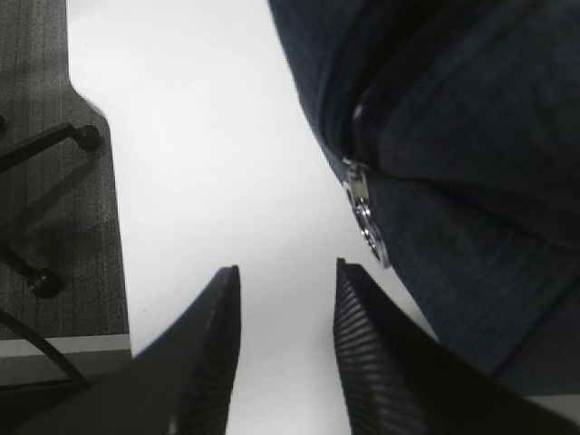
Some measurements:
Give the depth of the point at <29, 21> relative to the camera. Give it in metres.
Roughly 1.875 m
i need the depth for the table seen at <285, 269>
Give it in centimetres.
Roughly 20.3 cm
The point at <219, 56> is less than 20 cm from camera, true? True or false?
False
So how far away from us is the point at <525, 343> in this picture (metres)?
Roughly 0.126 m
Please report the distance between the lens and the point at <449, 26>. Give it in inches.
Roughly 2.4 in
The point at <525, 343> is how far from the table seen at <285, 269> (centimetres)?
Roughly 10.3 cm
